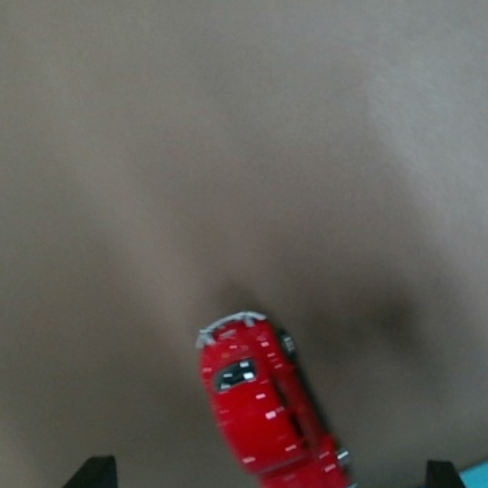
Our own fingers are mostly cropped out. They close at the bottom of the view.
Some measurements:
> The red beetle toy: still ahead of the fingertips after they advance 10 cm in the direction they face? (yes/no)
No.
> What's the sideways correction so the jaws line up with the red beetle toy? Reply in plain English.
For the fingers to line up with the red beetle toy, the hand should shift 0.7 cm to the left.
